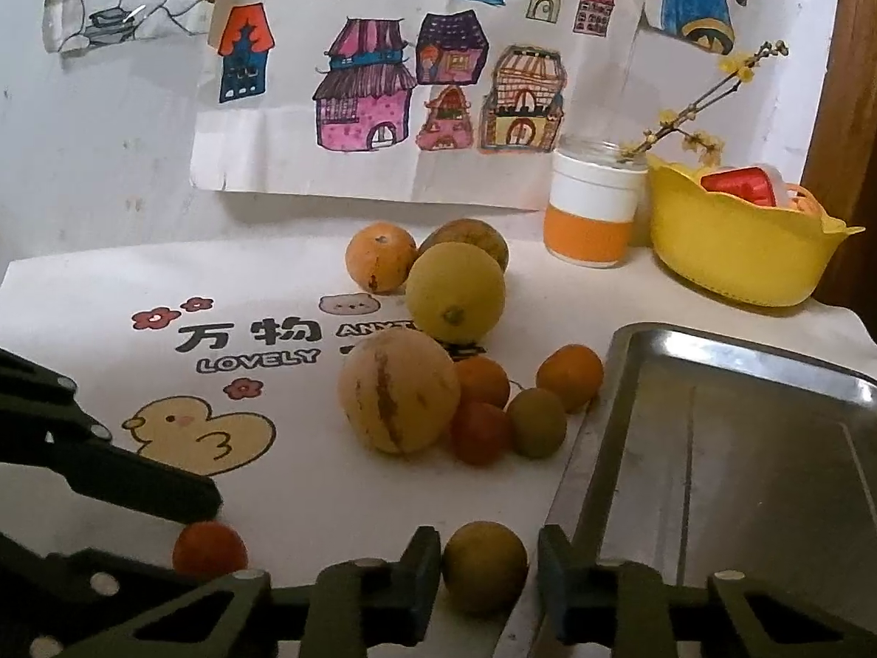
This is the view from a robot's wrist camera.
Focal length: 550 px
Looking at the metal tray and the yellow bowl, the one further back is the yellow bowl.
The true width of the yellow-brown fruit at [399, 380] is 0.046 metres.
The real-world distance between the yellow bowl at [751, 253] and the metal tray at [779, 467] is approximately 0.229 metres.
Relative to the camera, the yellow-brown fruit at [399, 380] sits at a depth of 0.202 metres.
